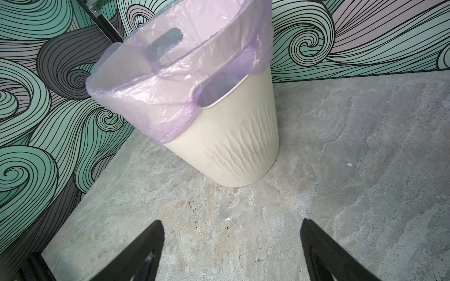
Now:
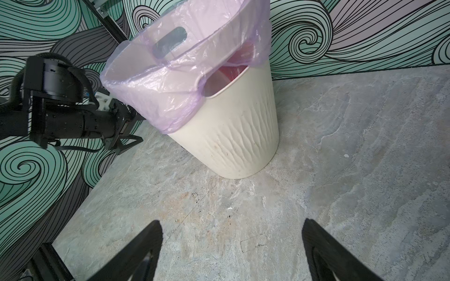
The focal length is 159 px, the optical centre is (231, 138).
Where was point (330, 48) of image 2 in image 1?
[332, 50]
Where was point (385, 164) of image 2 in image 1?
[390, 174]
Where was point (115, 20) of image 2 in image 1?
[109, 19]
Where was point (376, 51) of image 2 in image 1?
[379, 55]
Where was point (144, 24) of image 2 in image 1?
[139, 23]
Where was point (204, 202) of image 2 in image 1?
[201, 212]
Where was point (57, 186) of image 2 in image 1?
[47, 193]
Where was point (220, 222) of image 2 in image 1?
[217, 233]
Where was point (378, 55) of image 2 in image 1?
[381, 58]
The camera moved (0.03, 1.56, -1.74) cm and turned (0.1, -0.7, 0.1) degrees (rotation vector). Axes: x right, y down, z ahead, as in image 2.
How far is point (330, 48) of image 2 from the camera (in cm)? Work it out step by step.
Match in image 1: (332, 50)
Lens distortion: small, but non-square pixels can throw off triangulation
Depth by eye ~ 44.8 cm
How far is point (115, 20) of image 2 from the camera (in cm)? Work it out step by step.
Match in image 1: (109, 19)
Lens distortion: small, but non-square pixels can throw off triangulation
Depth by eye ~ 64.2 cm
